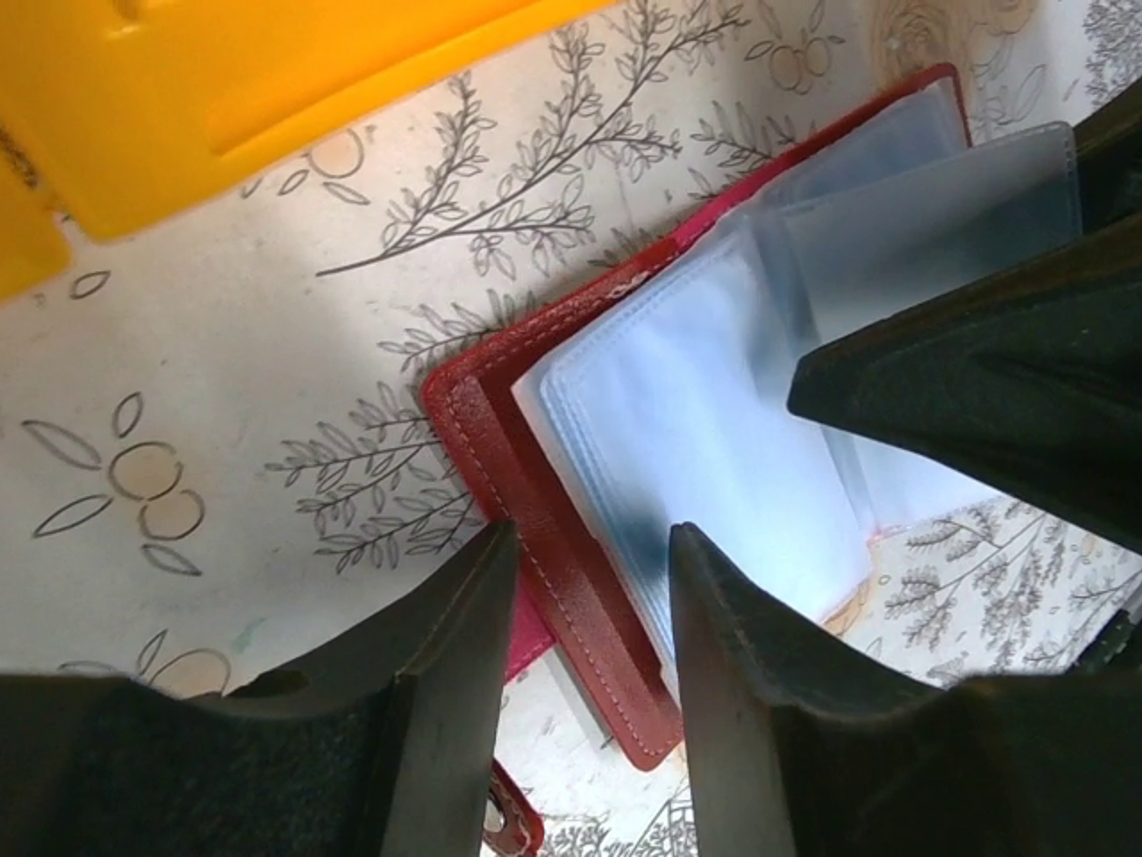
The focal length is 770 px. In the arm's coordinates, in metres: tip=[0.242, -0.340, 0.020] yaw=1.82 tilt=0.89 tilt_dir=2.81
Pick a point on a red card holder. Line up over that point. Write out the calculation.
Red card holder: at (571, 584)
Going straight down, the gripper lands at: (578, 526)
Offset right in the image ≈ 0.000 m
Offset up in the image ≈ -0.013 m
Image right, in the arm's axes = (cos(yaw), sin(yaw)) = (cos(1.82), sin(1.82)) = (-0.247, 0.969)
Image up, in the arm's axes = (-sin(yaw), cos(yaw)) = (-0.969, -0.247)
Move = offset right × image right + offset up × image up = 0.000 × (-0.247, 0.969) + (-0.013) × (-0.969, -0.247) = (0.013, 0.003) m
Target = tip + move = (0.242, -0.340) + (0.013, 0.003) = (0.255, -0.337) m
Distance to move = √(0.013² + 0.003²) = 0.013 m
Already lined up (within 0.02 m)? 0.013 < 0.02, so yes
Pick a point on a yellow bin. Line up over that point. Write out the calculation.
Yellow bin: at (99, 108)
Going straight down, the gripper lands at: (578, 526)
Offset right in the image ≈ -0.076 m
Offset up in the image ≈ 0.062 m
Image right, in the arm's axes = (cos(yaw), sin(yaw)) = (cos(1.82), sin(1.82)) = (-0.247, 0.969)
Image up, in the arm's axes = (-sin(yaw), cos(yaw)) = (-0.969, -0.247)
Move = offset right × image right + offset up × image up = -0.076 × (-0.247, 0.969) + 0.062 × (-0.969, -0.247) = (-0.041, -0.089) m
Target = tip + move = (0.242, -0.340) + (-0.041, -0.089) = (0.201, -0.429) m
Distance to move = √((-0.041)² + (-0.089)²) = 0.098 m
Already lined up (within 0.02 m)? 0.098 ≥ 0.02, so no
